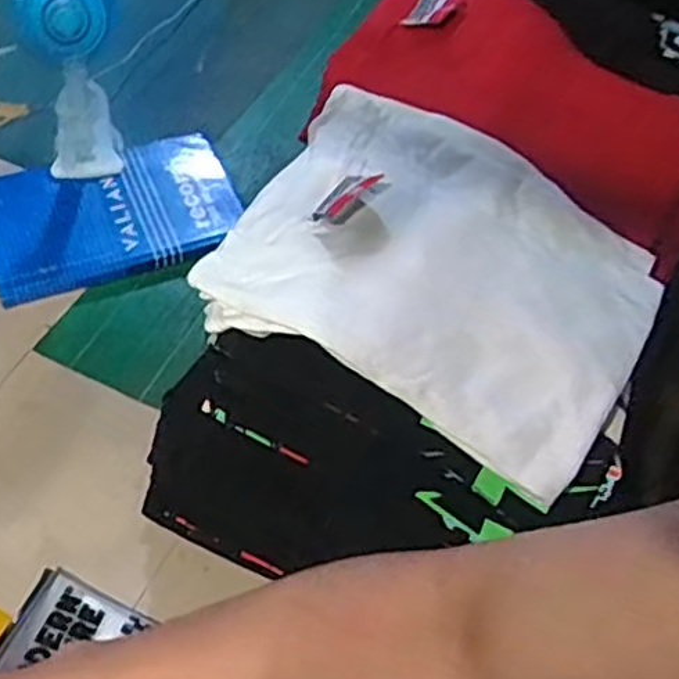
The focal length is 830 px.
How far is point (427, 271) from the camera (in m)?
0.531
